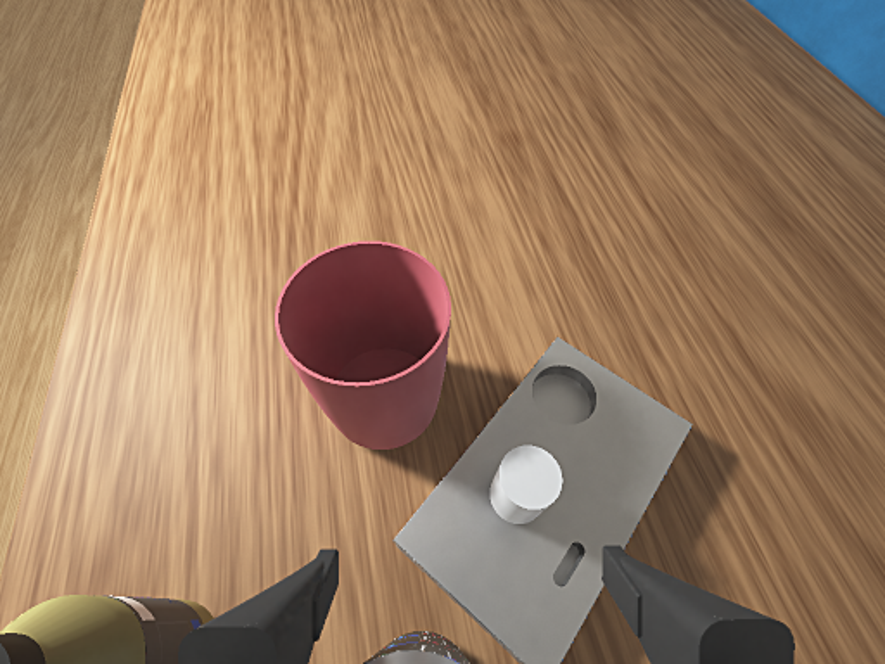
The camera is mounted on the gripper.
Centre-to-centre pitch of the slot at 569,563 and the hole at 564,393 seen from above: 8.9 cm
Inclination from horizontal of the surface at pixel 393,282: 89 degrees
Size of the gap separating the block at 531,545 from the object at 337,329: 2.8 cm
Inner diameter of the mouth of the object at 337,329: 7.5 cm
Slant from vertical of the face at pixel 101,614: 28 degrees
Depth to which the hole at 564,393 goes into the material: 1.2 cm
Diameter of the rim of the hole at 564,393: 3.8 cm
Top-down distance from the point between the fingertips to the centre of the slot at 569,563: 5.4 cm
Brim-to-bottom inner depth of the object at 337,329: 9.7 cm
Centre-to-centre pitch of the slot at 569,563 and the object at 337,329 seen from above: 13.7 cm
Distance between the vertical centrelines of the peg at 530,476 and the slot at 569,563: 3.9 cm
